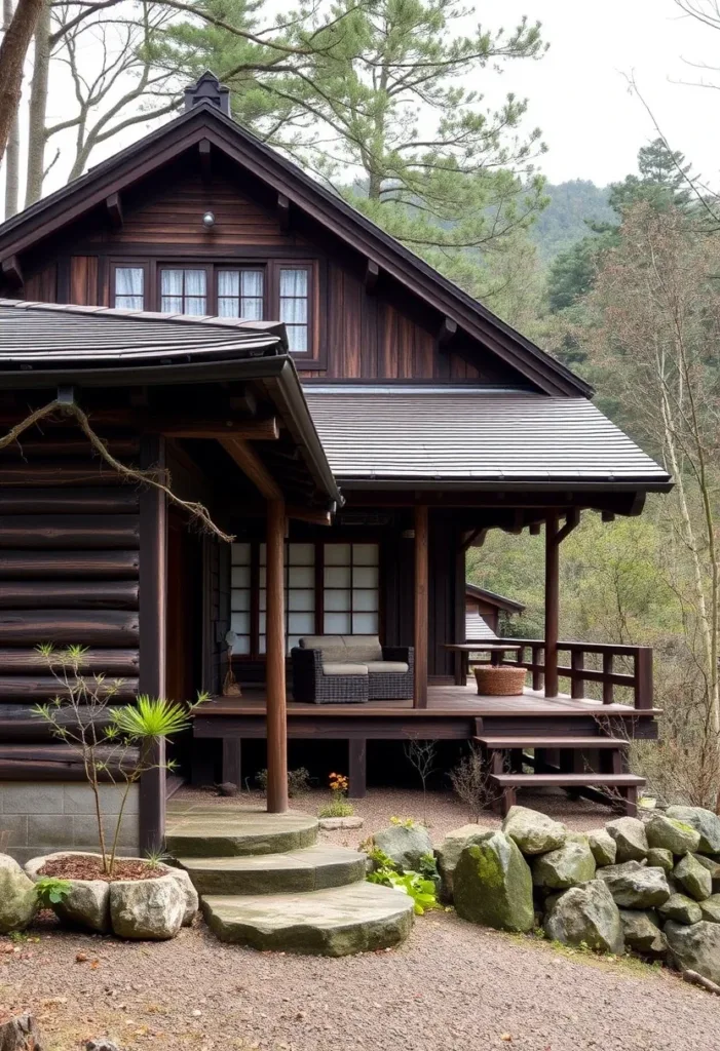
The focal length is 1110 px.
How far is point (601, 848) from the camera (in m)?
7.957
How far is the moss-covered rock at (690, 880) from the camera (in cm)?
806.2
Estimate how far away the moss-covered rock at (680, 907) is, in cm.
781.2
